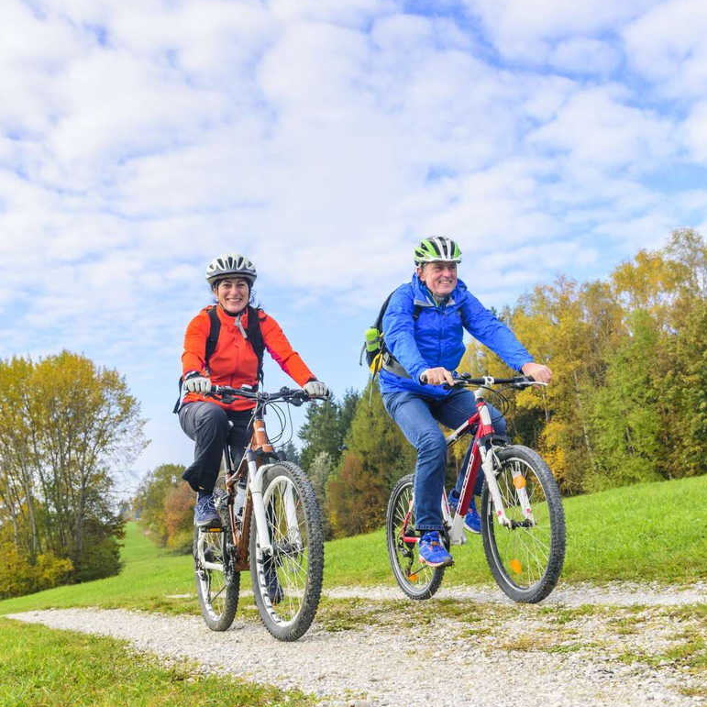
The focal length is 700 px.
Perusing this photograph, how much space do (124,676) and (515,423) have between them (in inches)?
1772

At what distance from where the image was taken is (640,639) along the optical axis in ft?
11.4

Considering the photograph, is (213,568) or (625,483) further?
(625,483)

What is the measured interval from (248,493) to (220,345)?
53.4 inches

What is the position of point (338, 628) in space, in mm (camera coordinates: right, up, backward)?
(-106, -1932, -4913)

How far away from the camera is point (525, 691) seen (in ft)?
9.37

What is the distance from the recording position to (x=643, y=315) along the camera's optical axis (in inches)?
1557

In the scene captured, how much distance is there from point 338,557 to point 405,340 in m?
10.2

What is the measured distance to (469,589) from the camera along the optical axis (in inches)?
244

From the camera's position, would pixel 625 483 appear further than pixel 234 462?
Yes

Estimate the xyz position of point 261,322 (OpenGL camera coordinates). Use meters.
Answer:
(-0.81, 0.27, -6.18)

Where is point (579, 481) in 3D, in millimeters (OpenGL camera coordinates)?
(13346, -7645, -42520)

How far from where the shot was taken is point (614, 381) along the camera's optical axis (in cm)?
4005

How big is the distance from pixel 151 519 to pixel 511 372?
40943 millimetres

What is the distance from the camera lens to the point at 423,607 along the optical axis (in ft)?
17.9

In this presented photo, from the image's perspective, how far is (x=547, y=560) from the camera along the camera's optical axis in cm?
462

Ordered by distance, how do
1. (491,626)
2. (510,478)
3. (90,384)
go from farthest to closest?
(90,384), (510,478), (491,626)

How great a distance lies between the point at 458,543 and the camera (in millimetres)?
5477

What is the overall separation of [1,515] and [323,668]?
3578 centimetres

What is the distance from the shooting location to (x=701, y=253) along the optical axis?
47.2m

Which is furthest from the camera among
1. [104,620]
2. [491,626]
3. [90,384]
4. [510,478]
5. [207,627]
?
[90,384]

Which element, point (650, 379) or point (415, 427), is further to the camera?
point (650, 379)

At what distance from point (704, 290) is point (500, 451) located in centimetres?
4675
